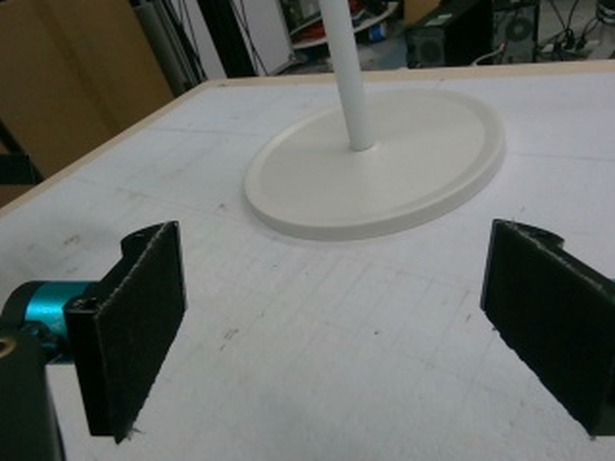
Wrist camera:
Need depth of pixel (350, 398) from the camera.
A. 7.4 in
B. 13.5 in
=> A
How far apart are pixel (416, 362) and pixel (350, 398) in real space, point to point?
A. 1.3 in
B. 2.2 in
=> A
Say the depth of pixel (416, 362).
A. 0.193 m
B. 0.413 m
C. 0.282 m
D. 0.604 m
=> A
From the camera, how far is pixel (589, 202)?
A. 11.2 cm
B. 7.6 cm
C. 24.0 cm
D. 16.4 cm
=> C
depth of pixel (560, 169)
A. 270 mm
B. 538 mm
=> A
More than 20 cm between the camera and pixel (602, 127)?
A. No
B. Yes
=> B
